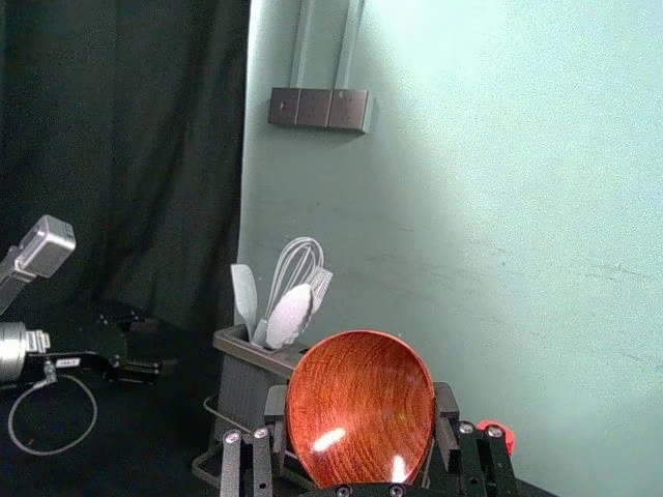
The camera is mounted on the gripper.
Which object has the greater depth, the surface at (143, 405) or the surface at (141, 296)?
surface at (141, 296)
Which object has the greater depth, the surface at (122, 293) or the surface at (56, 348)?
surface at (122, 293)
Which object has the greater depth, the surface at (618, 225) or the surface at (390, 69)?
surface at (390, 69)
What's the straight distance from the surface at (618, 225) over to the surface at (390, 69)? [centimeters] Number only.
55.4
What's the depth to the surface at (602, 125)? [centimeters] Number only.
72.2
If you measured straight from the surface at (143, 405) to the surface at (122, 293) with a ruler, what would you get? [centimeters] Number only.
50.2
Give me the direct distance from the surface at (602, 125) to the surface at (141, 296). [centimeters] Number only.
105.3
